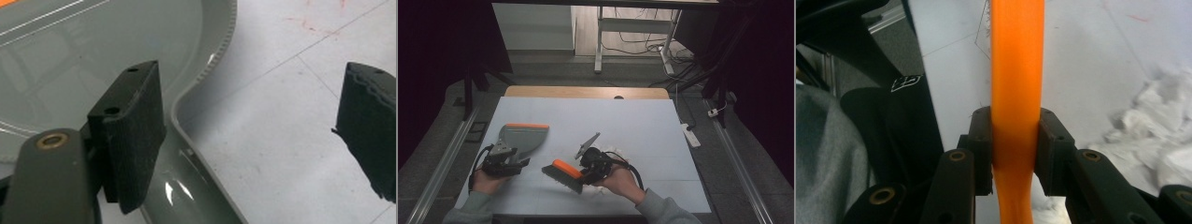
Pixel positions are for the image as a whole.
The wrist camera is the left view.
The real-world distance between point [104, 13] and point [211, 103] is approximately 0.096 metres.
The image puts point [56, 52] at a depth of 0.193 metres.
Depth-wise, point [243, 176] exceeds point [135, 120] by 0.064 metres.
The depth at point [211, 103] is 0.168 metres.
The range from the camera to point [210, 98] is 0.170 metres.
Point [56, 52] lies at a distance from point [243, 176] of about 0.133 metres.
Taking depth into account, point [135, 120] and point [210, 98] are 0.089 metres apart.
